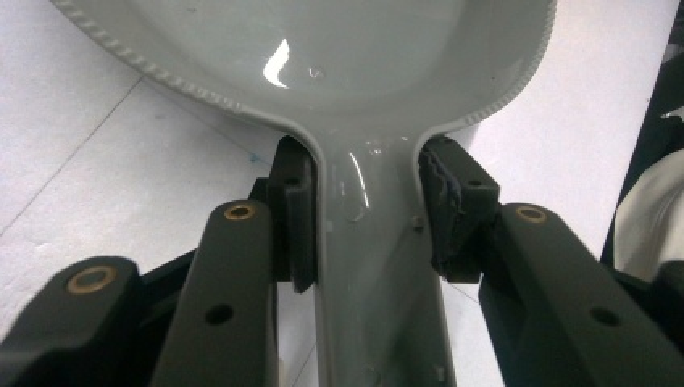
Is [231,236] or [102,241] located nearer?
[231,236]

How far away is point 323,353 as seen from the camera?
0.254ft

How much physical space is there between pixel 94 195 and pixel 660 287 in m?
0.14

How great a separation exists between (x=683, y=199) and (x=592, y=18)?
198mm

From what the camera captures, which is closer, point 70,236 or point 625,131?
point 70,236

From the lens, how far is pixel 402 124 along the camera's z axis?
0.333ft

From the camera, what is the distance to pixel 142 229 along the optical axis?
103mm

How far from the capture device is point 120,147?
4.09 inches

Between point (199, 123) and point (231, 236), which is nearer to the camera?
point (231, 236)

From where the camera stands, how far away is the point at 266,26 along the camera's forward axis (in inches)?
4.34

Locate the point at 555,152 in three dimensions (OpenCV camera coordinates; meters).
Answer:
(0.099, -0.019, 0.162)

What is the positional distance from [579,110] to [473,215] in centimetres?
13.8

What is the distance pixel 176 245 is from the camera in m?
0.10

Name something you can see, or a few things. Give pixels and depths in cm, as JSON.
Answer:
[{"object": "pan", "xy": [323, 49], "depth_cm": 11.5}]

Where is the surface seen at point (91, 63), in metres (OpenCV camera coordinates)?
(-0.076, -0.039, 0.105)

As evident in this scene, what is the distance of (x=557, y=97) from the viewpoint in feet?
0.55

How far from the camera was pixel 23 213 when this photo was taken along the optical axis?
0.09 m

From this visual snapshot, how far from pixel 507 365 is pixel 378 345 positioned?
1.04 inches
